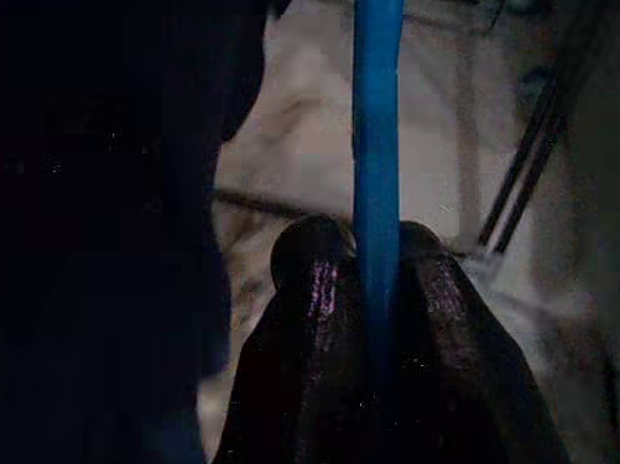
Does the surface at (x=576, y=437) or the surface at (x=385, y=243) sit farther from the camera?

surface at (x=576, y=437)

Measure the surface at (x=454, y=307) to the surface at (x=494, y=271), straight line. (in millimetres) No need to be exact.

803

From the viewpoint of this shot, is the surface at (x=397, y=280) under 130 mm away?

yes

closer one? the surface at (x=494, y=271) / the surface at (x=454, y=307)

surface at (x=454, y=307)

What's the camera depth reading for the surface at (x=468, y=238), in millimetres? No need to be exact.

829

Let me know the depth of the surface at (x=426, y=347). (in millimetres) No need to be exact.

67

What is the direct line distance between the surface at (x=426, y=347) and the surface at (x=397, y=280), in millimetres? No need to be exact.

11

